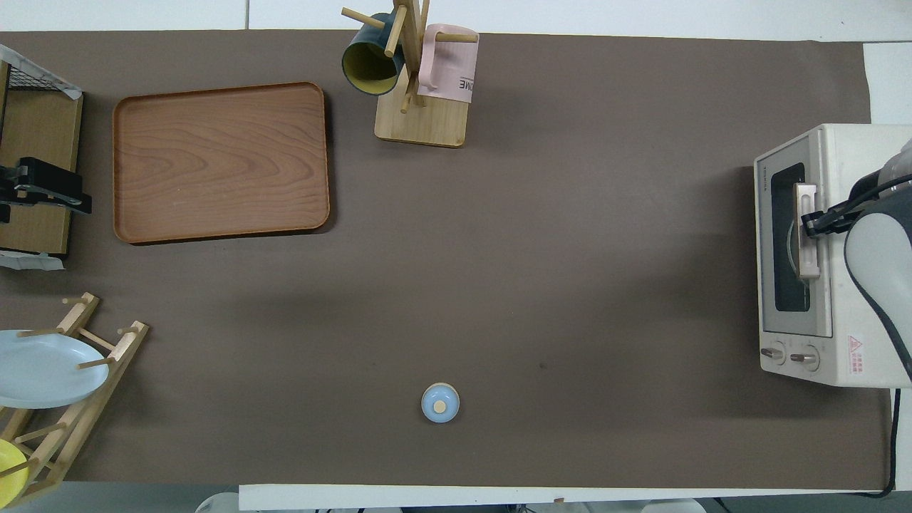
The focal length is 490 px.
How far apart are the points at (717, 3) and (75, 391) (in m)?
1.259
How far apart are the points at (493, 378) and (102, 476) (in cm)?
67.7
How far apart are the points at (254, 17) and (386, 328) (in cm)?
61.7
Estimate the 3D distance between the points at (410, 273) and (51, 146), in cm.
66.8
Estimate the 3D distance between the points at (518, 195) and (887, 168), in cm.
49.3
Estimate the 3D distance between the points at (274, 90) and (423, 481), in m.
0.732
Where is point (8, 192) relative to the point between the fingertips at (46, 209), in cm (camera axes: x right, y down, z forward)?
3.4, -0.8, -8.2
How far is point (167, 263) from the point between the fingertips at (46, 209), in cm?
31.8
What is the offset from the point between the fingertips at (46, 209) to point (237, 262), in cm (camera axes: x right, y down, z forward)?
7.2, 6.3, 31.0
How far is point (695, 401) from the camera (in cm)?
83.4
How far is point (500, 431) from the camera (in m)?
0.822
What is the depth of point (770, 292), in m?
0.805
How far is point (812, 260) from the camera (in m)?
0.672
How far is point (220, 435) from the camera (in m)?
0.815
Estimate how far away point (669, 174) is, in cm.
86.9
